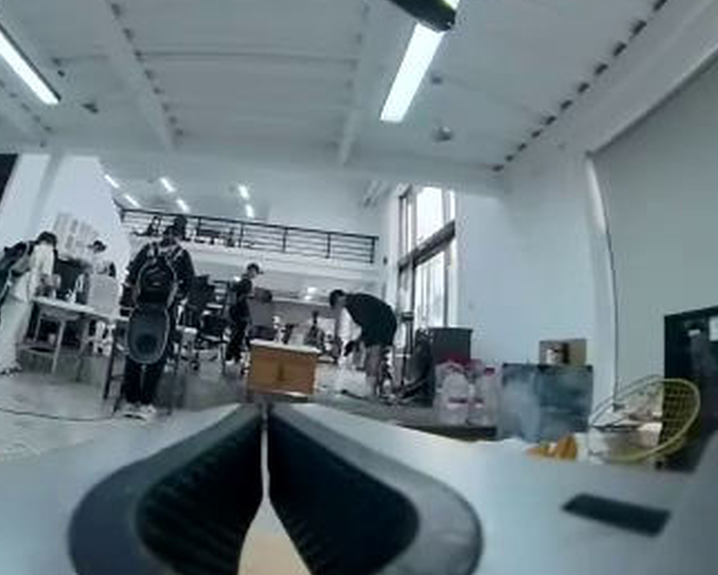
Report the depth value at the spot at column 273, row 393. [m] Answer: 2.8 metres
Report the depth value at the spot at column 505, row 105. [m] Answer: 2.7 metres
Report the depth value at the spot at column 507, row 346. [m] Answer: 3.8 metres
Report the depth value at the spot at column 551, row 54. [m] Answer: 2.1 metres
